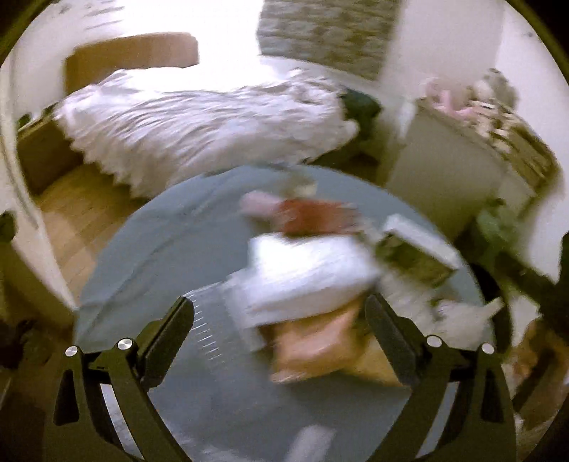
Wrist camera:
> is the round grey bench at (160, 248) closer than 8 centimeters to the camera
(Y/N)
N.
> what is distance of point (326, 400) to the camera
14.4 centimeters.
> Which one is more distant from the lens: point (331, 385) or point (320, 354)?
Point (331, 385).
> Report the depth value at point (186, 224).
23.2 centimeters.
